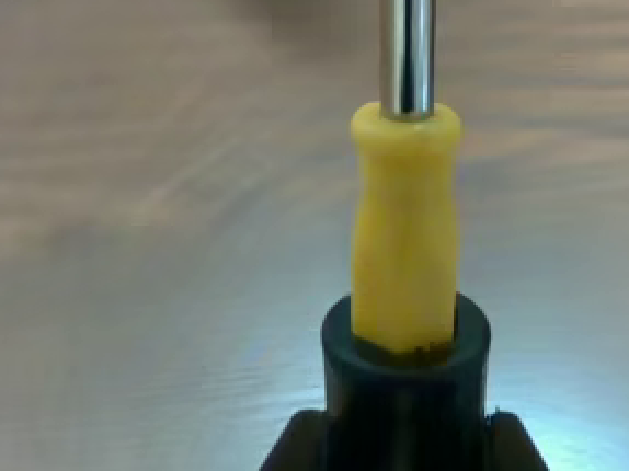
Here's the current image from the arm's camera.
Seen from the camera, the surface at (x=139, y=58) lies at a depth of 10.7 inches.
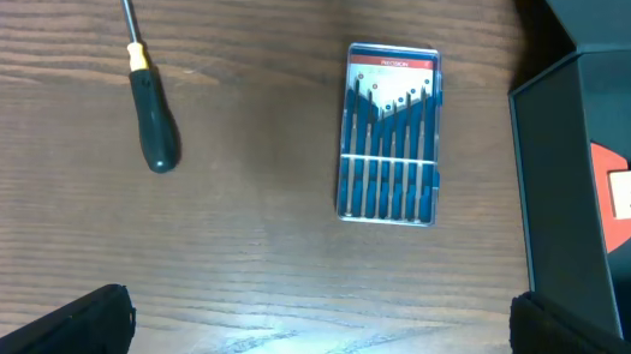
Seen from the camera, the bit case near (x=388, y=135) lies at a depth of 11.3 inches.
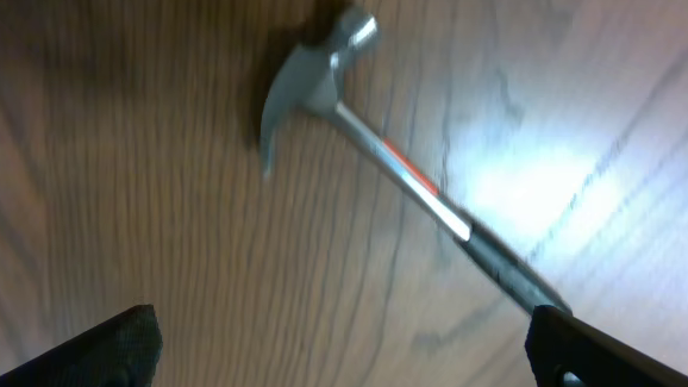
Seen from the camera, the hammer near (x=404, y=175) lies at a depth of 6.3 inches.
